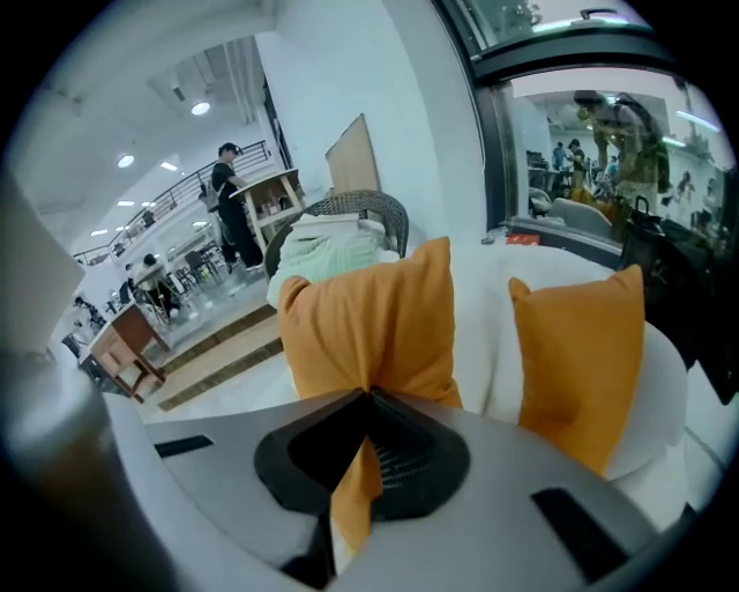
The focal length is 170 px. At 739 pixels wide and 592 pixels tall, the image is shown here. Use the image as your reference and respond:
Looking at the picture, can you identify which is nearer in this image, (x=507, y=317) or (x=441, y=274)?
(x=441, y=274)

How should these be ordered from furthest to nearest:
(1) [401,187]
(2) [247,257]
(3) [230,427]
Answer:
(2) [247,257], (1) [401,187], (3) [230,427]

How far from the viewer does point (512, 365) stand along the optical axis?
0.24 m

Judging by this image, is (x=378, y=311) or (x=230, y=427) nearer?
(x=230, y=427)

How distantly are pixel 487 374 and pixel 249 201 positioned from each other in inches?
69.59

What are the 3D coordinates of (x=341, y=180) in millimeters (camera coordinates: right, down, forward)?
(-181, -784, 992)

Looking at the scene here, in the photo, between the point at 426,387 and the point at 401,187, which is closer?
the point at 426,387

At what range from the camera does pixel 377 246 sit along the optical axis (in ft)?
1.49

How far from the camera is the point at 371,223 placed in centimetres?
65.6

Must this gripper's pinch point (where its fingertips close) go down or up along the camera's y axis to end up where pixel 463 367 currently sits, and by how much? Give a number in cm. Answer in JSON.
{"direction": "down", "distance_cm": 6.3}

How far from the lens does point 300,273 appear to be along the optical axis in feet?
1.45

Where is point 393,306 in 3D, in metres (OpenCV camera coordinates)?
(0.016, 0.004, 0.118)

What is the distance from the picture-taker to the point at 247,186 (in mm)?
1040

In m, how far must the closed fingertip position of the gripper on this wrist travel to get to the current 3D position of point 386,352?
0.03

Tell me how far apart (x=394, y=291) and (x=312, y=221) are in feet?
1.75

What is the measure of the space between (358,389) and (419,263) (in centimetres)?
10.0

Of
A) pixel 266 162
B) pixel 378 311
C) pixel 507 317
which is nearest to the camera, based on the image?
pixel 378 311

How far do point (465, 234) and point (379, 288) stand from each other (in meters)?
0.59

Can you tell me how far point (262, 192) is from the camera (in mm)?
1301

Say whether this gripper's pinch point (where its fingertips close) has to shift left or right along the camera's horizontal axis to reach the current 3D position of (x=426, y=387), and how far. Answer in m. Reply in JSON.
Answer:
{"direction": "right", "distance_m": 0.051}

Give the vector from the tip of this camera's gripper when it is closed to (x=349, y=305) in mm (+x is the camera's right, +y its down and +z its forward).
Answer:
(-7, -50, 14)

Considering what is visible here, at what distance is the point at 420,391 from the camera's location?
0.12m

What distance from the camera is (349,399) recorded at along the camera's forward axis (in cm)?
9.4

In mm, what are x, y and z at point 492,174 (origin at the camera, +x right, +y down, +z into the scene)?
(454, -470, 476)

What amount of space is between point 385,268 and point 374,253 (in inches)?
11.31

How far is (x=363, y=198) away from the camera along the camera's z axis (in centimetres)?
65.8

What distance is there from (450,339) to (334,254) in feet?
1.17
